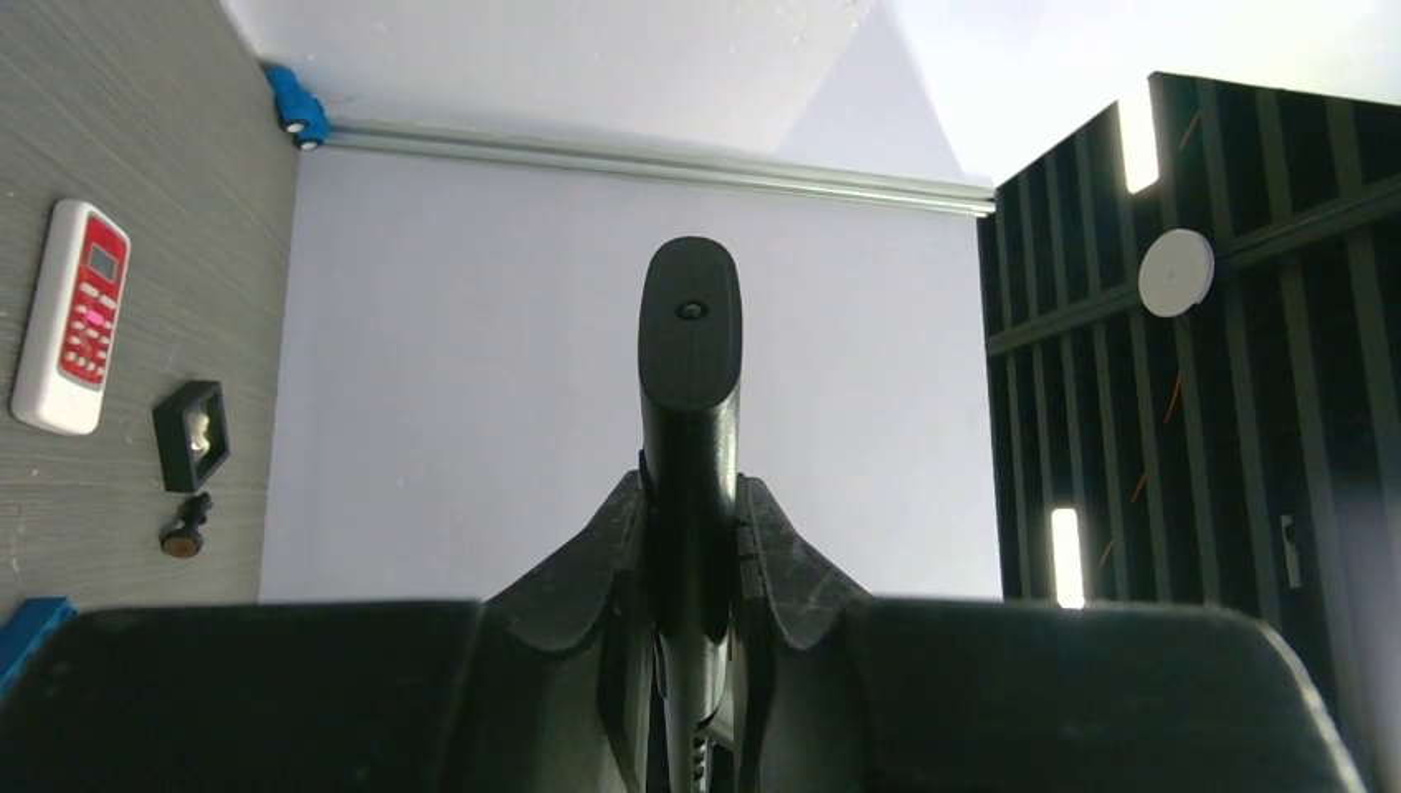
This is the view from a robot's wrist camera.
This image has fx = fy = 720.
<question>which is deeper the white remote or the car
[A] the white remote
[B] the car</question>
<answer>B</answer>
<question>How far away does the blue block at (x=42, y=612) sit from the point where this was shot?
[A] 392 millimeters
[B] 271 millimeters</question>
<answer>A</answer>
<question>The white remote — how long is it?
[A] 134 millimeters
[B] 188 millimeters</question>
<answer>A</answer>
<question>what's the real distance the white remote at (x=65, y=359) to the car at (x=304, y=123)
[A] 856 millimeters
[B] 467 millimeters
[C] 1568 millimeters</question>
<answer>B</answer>
